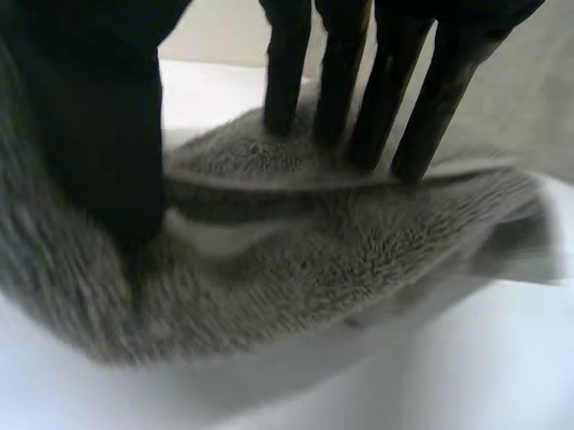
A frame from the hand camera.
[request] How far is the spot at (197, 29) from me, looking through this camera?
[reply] 71.7 centimeters
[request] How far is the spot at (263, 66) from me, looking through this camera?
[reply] 84.9 centimeters
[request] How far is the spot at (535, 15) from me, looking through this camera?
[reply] 47.6 centimeters
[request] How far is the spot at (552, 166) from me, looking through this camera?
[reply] 49.0 centimeters
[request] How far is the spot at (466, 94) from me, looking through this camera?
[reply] 56.2 centimeters
